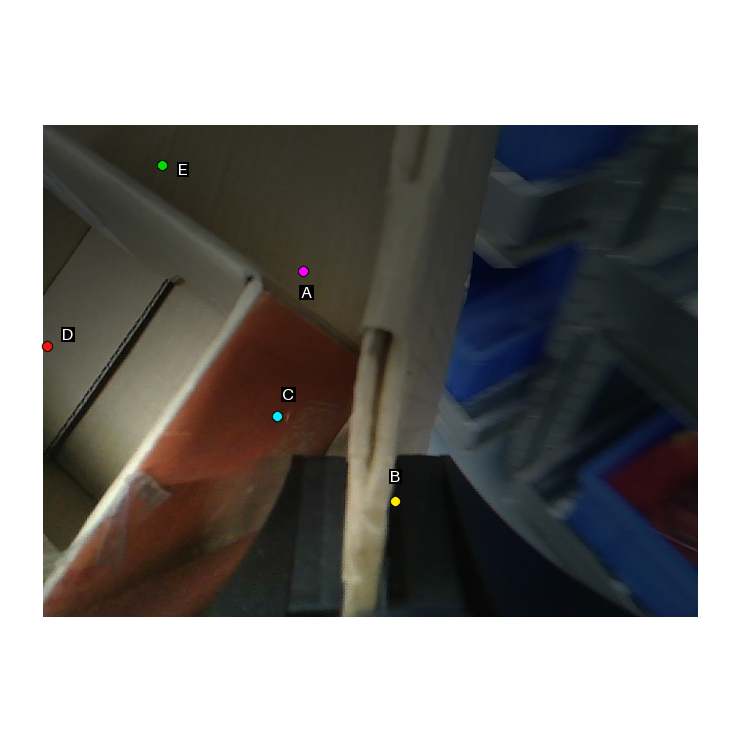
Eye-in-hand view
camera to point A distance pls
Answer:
28.7 cm
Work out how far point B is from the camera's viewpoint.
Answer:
8.9 cm
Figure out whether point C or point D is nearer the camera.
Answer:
point C
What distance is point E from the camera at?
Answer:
31.6 cm
